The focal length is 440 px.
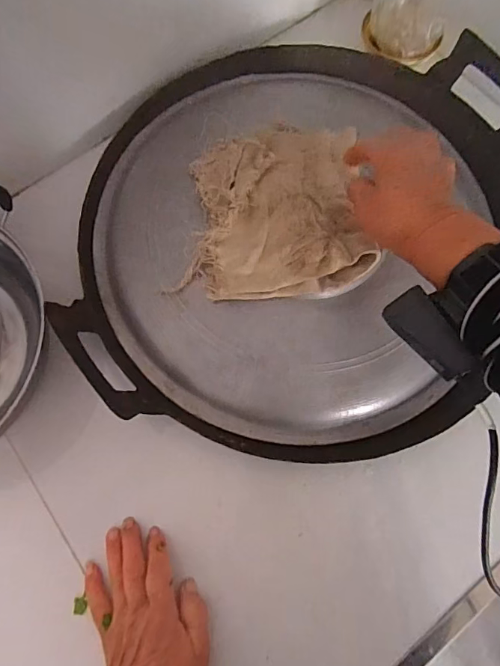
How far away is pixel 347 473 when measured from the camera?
0.435m

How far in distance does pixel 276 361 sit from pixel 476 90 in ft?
1.292

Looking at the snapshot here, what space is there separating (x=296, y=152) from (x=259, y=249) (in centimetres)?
11.7

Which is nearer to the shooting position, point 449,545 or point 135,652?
point 135,652

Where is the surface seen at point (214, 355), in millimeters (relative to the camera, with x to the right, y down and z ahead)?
(-34, 22, 425)

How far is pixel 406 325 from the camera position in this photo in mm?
322

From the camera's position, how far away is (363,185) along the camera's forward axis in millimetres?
378

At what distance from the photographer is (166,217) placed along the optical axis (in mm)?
456

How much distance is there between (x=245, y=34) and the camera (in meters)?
0.540

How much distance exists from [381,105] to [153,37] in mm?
272

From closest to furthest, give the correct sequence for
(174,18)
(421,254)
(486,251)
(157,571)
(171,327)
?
(486,251) < (421,254) < (157,571) < (171,327) < (174,18)

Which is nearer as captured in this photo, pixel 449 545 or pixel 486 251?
pixel 486 251

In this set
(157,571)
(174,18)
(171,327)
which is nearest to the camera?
(157,571)

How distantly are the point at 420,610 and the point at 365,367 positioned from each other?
0.714ft

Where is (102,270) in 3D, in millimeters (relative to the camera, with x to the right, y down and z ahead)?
(-156, -66, 467)

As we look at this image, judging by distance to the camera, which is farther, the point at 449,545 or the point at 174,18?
the point at 174,18

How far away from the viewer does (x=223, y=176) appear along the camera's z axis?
1.433 ft

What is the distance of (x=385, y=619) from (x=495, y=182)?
1.567 ft

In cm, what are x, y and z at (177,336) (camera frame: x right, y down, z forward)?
(-7.1, 0.3, 43.2)

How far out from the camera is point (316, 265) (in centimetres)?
42.2

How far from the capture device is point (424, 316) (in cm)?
31.4

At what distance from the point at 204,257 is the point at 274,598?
33.0 cm

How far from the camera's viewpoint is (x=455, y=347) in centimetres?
30.4
